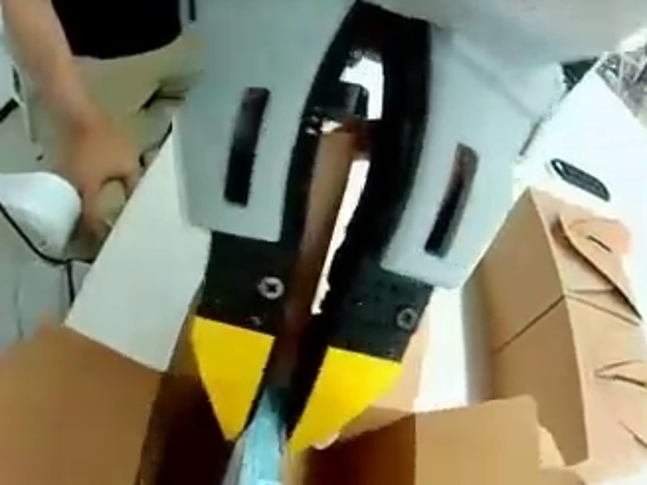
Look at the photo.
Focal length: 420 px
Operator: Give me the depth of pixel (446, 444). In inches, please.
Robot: ~5.2 inches
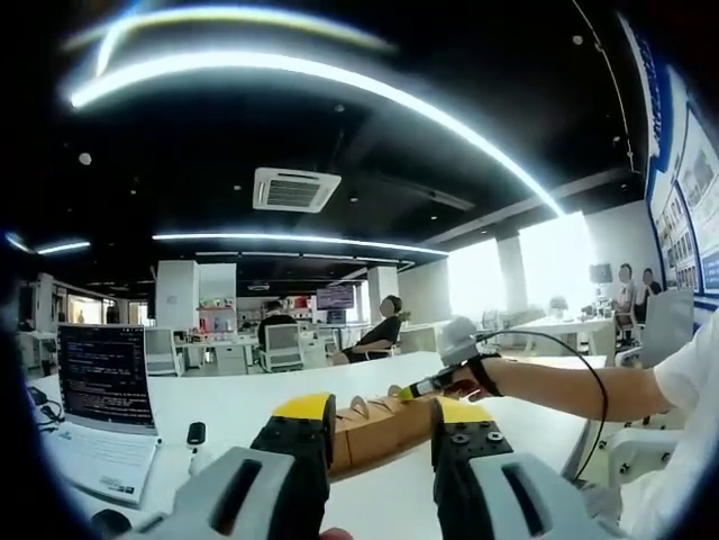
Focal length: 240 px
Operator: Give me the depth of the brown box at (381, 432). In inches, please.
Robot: ~14.2 inches
